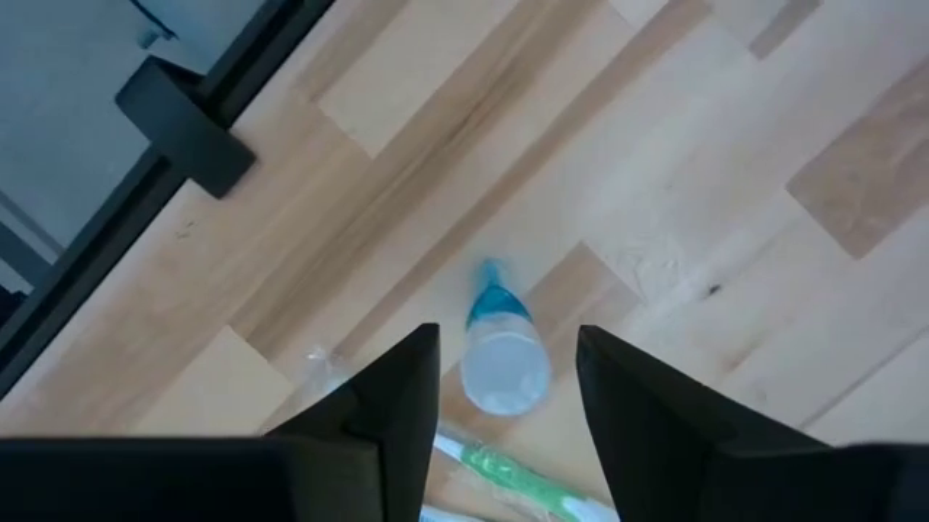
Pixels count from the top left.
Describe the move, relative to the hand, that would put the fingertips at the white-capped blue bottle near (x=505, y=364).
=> 0.0 cm left, 0.9 cm down and 0.5 cm forward.
